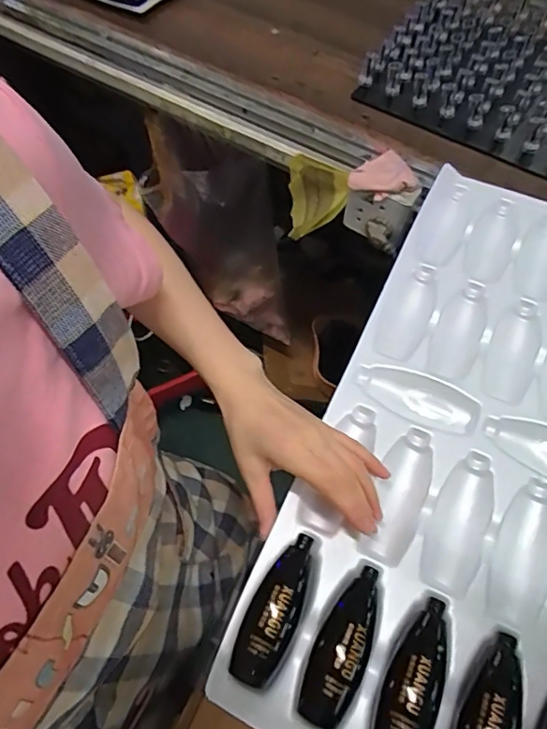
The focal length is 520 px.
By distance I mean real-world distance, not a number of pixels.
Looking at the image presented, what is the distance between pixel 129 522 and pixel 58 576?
4.8 centimetres

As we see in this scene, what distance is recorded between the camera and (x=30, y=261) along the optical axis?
0.716 feet

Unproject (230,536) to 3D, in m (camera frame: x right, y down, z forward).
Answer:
(-0.046, 0.188, 0.580)

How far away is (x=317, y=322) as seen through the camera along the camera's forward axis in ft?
4.244

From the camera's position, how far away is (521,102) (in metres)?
0.657

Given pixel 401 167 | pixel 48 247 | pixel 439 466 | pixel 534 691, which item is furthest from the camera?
pixel 401 167

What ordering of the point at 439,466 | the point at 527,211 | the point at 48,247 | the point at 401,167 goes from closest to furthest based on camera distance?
1. the point at 48,247
2. the point at 439,466
3. the point at 527,211
4. the point at 401,167

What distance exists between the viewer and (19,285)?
0.218 m

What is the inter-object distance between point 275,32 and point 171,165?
0.276 meters

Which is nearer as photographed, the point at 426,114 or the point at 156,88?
the point at 426,114

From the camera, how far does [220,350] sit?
427 millimetres

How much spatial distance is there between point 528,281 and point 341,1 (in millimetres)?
692

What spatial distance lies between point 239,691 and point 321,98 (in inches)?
28.50

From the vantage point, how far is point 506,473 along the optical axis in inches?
16.68

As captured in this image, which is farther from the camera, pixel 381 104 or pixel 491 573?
pixel 381 104

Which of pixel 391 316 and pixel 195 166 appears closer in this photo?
pixel 391 316

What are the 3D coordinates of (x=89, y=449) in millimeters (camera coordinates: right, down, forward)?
(-90, 41, 262)

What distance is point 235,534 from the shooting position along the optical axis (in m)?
0.584

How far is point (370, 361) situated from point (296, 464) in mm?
141

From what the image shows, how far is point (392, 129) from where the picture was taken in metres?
0.737

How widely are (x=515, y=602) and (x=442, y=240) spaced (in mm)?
334

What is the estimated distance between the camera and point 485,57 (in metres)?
0.734

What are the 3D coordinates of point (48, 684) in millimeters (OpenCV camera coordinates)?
(-107, 152, 258)
